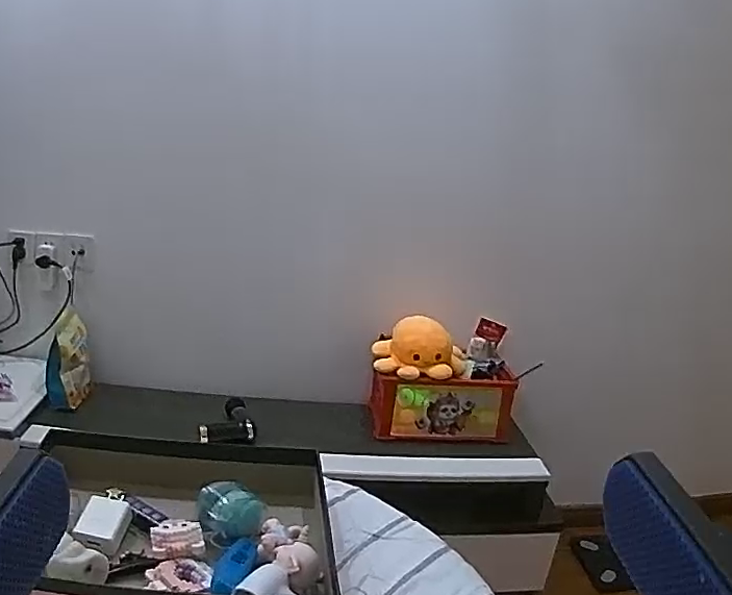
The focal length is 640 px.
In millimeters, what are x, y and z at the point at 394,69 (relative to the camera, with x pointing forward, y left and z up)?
(1474, -71, 545)

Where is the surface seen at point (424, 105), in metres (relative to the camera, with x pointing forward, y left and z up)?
(1.504, -0.144, 0.462)

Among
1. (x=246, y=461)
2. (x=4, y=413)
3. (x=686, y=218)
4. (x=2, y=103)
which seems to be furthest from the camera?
(x=686, y=218)

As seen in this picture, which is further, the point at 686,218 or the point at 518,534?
the point at 686,218

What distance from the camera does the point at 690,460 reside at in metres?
1.84

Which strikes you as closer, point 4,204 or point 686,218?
point 4,204

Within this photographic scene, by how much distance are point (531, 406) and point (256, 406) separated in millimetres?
745

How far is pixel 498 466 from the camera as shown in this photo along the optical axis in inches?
54.24

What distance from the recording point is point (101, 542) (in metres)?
0.48

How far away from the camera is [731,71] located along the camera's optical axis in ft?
5.11

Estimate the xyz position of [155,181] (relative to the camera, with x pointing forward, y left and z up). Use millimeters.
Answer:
(1478, 507, 278)

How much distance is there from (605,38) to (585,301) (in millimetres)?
705

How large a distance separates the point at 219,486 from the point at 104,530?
0.11 m

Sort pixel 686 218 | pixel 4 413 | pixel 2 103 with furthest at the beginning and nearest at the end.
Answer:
pixel 686 218 → pixel 2 103 → pixel 4 413

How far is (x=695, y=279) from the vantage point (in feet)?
5.54

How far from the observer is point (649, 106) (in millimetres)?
1559

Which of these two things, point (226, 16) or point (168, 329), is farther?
point (168, 329)

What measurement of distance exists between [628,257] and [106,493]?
147.7 cm

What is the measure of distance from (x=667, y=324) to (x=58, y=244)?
1671 millimetres

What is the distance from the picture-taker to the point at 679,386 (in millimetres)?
1764

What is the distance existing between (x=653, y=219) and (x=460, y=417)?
30.22 inches

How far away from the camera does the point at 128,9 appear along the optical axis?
1.37 metres

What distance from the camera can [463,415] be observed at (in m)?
1.47
